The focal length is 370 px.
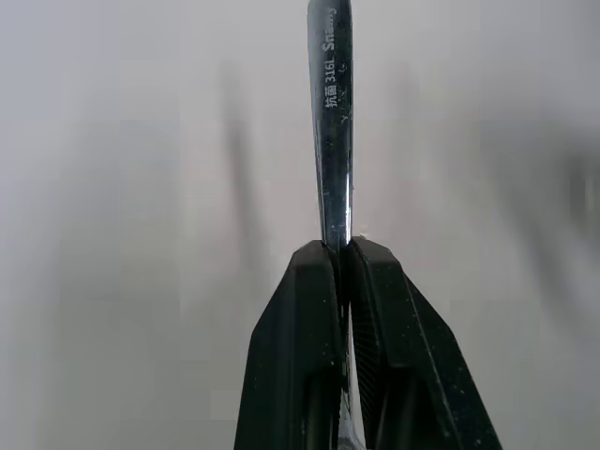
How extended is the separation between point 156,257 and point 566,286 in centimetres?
16.2

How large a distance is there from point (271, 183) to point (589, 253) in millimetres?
132

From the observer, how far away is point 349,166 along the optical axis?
3.52 inches

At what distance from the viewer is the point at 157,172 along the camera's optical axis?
0.165 metres

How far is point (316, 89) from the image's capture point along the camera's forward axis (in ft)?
0.289

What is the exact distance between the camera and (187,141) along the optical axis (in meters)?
0.171

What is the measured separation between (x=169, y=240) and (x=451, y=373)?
123mm

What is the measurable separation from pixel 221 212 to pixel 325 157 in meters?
0.079

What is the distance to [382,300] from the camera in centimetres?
6.8

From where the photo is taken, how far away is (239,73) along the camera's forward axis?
183 mm

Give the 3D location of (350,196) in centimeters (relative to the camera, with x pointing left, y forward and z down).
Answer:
(-1.2, 9.0, -0.8)

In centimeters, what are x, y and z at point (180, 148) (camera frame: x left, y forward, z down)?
(5.5, 17.0, -3.6)

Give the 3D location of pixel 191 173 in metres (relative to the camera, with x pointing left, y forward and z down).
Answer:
(0.048, 0.164, -0.024)

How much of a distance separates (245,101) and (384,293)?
137 millimetres

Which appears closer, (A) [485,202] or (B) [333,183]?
(B) [333,183]

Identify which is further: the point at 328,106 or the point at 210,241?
the point at 210,241

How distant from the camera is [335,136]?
8.8 cm

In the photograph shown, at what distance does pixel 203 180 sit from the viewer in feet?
0.534

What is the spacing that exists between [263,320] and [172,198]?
10.8cm

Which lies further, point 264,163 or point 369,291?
point 264,163

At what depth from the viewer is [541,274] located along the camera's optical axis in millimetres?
142
